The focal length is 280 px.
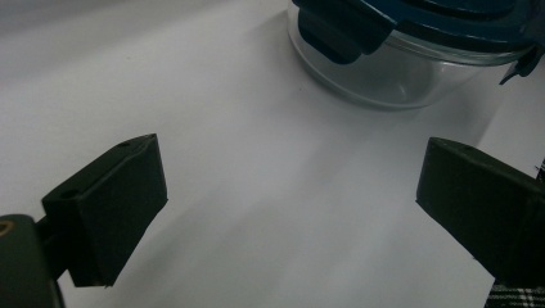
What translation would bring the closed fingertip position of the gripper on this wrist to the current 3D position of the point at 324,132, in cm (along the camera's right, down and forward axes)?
(2.0, -1.4, 5.0)

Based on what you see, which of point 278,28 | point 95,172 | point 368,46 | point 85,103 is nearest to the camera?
point 95,172

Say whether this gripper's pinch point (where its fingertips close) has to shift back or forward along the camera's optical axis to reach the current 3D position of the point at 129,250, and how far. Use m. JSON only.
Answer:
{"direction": "back", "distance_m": 0.038}

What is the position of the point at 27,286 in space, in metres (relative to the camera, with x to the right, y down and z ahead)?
(-0.038, 0.021, 0.043)

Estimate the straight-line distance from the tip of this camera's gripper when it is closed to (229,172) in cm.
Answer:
4.1

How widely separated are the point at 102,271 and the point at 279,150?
0.100 m

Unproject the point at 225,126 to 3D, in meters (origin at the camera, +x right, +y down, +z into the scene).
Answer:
(-0.025, -0.015, 0.151)

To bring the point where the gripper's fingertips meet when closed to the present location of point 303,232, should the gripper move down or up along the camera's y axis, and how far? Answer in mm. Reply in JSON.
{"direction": "down", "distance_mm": 34}

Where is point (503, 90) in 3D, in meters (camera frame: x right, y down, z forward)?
(0.183, -0.051, 0.220)

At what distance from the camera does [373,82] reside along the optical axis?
0.610 feet

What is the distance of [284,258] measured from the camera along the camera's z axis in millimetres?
120

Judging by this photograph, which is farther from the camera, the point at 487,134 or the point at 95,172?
the point at 487,134

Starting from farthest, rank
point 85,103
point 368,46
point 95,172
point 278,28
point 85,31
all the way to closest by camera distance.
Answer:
point 278,28
point 85,31
point 85,103
point 368,46
point 95,172

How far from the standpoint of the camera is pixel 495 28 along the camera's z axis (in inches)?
4.73

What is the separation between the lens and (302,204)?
0.444ft

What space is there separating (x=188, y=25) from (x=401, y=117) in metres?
0.155

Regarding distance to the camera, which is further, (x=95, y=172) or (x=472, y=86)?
(x=472, y=86)

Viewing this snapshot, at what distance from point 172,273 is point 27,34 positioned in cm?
16.0

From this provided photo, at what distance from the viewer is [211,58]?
0.576 ft

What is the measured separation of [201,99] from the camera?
0.515ft

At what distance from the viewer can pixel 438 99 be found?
19.7cm

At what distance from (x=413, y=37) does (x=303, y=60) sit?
85mm

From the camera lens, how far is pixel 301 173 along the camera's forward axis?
14.4 cm

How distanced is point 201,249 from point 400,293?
0.088m

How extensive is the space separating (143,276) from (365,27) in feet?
0.432

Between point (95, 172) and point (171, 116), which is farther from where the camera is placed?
point (171, 116)

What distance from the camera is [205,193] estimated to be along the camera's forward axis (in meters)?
0.129
